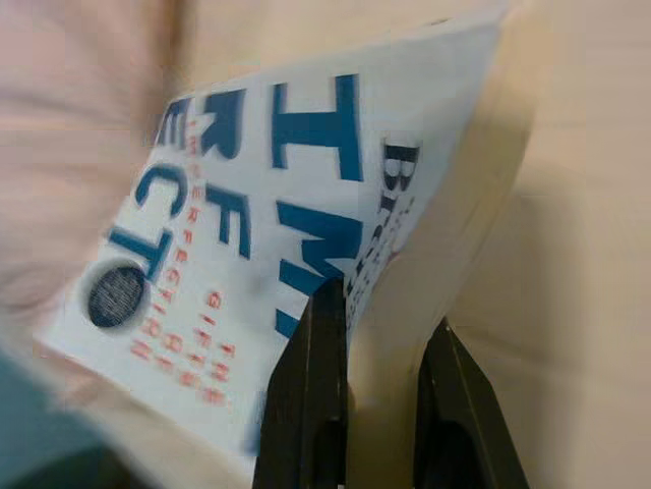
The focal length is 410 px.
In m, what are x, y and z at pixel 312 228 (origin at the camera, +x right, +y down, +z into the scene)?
(-0.003, -0.003, 0.109)

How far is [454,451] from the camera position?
0.212 feet

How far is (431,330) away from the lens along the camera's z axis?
0.075 m

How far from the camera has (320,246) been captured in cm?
10.7

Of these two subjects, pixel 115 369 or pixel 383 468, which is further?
pixel 115 369

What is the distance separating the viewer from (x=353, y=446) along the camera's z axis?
0.227 feet

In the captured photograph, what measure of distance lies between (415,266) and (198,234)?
0.085 meters

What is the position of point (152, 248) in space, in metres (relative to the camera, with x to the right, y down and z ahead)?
(-0.063, 0.003, 0.150)

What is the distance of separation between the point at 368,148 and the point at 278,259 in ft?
0.138

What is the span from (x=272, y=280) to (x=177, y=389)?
0.139 feet

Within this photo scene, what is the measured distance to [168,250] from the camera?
14.4 centimetres

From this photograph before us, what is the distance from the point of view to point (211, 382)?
0.392ft

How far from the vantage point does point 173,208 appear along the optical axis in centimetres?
15.0

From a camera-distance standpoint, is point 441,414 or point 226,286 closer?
point 441,414

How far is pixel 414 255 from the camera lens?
0.256 feet

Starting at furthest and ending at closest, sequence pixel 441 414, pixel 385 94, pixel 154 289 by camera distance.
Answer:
pixel 154 289 → pixel 385 94 → pixel 441 414

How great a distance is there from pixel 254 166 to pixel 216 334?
0.053 meters
